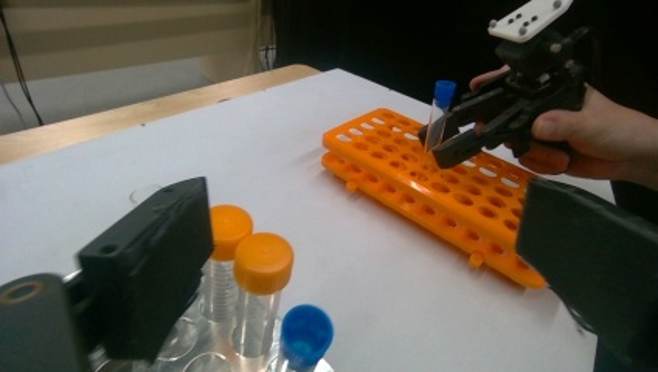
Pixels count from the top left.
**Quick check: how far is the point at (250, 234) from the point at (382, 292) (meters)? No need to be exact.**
0.17 meters

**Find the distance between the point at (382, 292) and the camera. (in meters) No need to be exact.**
0.26 meters

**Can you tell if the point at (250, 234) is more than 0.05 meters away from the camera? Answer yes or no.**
yes

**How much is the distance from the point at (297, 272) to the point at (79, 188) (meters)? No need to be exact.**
0.22 meters

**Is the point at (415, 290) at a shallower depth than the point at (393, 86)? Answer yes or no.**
yes

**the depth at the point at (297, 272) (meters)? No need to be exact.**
0.27 meters

